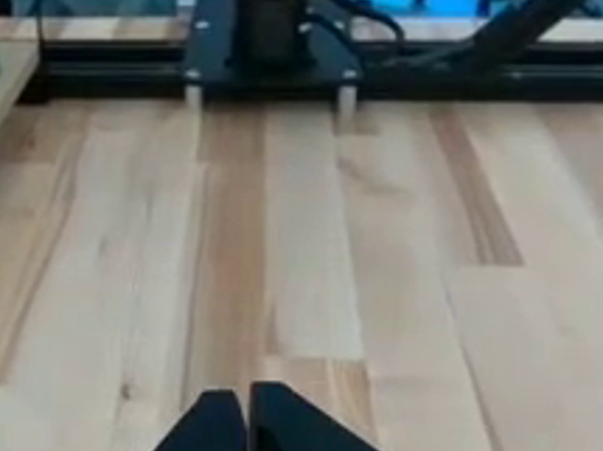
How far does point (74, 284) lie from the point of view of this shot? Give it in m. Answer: I'd say 0.45 m.
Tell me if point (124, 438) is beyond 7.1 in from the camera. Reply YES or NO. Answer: YES.
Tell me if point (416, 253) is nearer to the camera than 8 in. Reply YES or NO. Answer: NO.
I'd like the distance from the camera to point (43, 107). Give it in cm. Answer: It's about 63 cm away.
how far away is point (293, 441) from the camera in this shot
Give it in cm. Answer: Depth: 9 cm.
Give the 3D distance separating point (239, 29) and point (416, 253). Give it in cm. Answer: Roughly 25 cm.
